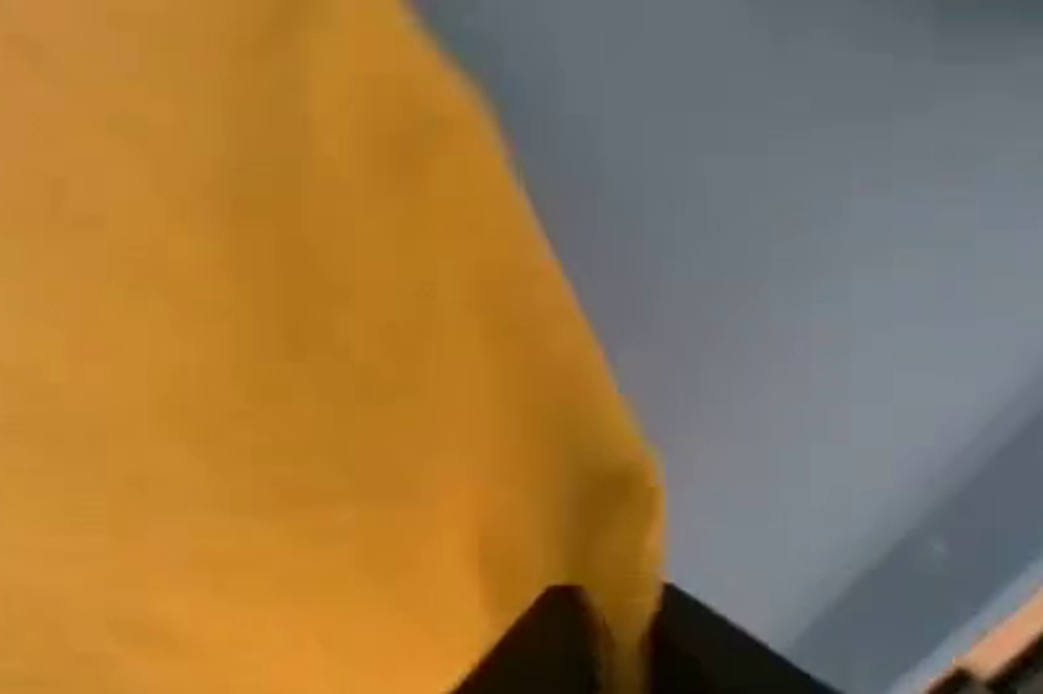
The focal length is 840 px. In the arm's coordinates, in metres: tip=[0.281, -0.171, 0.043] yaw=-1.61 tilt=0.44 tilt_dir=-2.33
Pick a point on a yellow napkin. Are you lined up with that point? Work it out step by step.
Yellow napkin: pixel (166, 441)
Spot straight below the gripper: (516, 457)
Gap right in the image ≈ -0.051 m
Gap up in the image ≈ 0.016 m
Image right, in the arm's axes = (cos(yaw), sin(yaw)) = (cos(-1.61), sin(-1.61)) = (-0.039, -0.999)
Image up, in the arm's axes = (-sin(yaw), cos(yaw)) = (0.999, -0.039)
Move = gap right * image right + gap up * image up = -0.051 * (-0.039, -0.999) + 0.016 * (0.999, -0.039) = (0.018, 0.050) m
Goal = tip + move = (0.281, -0.171) + (0.018, 0.050) = (0.299, -0.121) m
Distance to move = sqrt(0.018^2 + 0.050^2) = 0.053 m
Lined up (within 0.02 m)? 0.053 >= 0.02, so no
